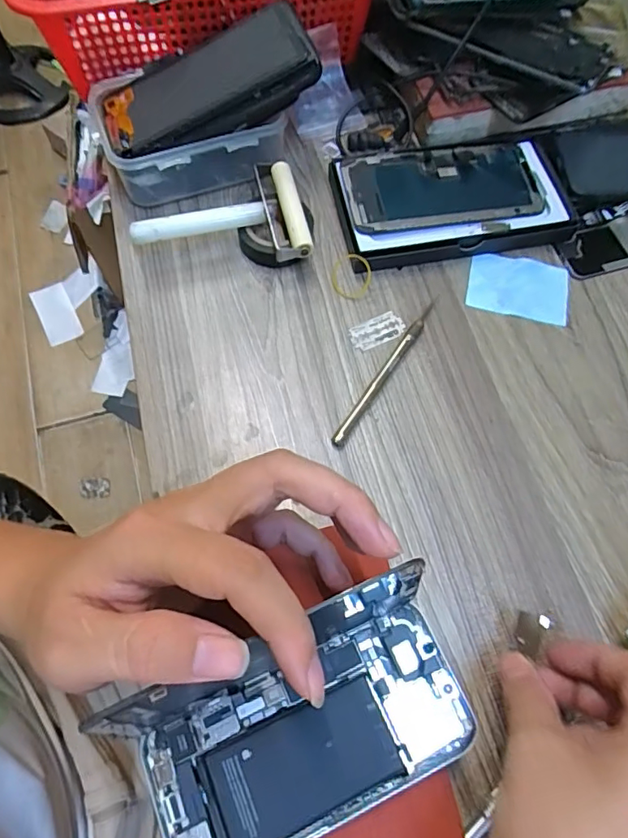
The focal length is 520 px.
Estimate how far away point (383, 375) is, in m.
0.359
